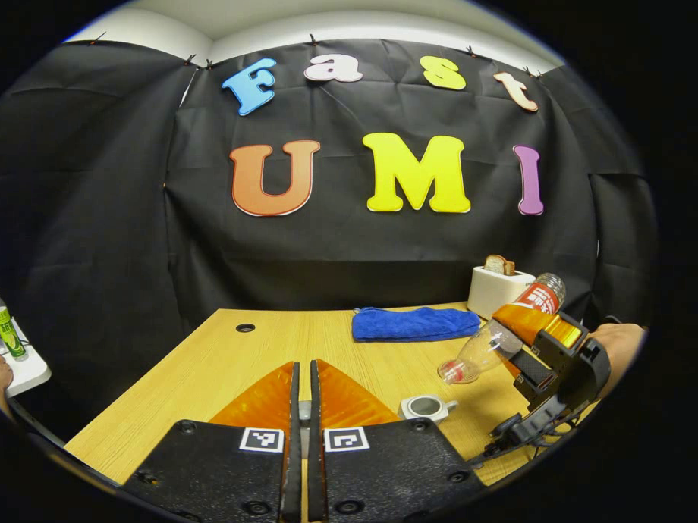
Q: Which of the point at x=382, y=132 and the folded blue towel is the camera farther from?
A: The point at x=382, y=132
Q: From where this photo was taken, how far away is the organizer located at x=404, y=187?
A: No organizer in view
